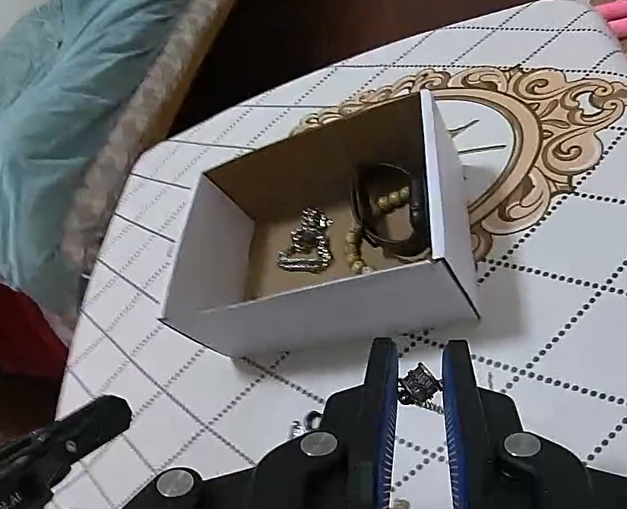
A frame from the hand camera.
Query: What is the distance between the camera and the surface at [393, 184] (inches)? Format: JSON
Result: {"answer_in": 12.5}
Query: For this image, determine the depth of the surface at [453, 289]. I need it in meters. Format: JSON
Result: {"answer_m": 0.217}
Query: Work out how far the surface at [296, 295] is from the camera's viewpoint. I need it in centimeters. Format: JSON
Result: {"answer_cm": 23.2}
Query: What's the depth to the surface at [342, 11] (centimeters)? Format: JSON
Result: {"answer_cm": 153.5}
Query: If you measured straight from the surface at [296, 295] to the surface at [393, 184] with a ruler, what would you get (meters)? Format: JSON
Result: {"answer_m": 0.127}
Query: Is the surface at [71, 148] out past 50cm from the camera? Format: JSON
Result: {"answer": true}
